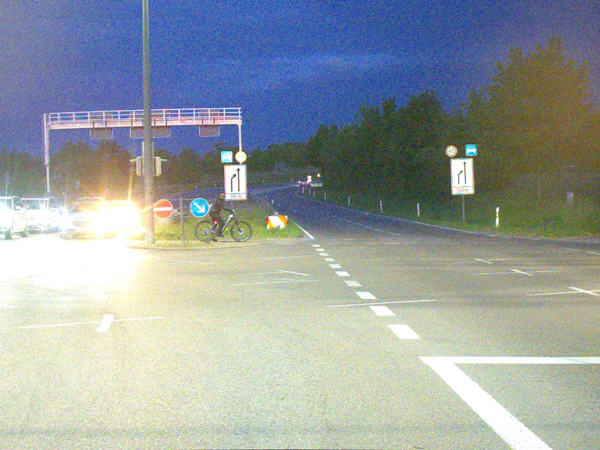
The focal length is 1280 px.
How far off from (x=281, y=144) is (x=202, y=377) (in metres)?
62.1

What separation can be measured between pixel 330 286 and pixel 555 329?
794 cm

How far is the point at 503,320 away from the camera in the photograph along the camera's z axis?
16800 mm

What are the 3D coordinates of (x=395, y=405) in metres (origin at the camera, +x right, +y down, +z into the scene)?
(0.71, 1.34, 9.63)

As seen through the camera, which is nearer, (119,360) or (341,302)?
(119,360)

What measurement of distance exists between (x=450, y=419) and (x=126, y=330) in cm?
677

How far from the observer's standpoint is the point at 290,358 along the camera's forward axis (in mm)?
12473

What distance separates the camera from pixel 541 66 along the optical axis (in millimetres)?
68616

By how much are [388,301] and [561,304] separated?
2590 millimetres

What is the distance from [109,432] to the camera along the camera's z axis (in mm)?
8497

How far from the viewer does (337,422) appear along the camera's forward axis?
349 inches

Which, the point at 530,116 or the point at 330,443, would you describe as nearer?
the point at 330,443

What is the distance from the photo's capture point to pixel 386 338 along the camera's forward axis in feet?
47.3

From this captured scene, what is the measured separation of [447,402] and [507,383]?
1183 millimetres

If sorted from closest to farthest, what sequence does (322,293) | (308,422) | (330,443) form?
(330,443), (308,422), (322,293)

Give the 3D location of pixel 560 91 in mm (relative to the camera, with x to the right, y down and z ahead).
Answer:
(13815, -7053, 68505)

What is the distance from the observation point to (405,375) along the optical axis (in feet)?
37.0

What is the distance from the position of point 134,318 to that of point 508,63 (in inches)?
2250

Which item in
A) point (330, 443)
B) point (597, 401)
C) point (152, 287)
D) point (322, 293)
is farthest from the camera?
point (152, 287)

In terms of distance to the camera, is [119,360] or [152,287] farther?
[152,287]

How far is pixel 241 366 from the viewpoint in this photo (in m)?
11.8

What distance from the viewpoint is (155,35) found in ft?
138

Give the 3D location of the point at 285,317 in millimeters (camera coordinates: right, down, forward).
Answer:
(-187, 1203, 16793)
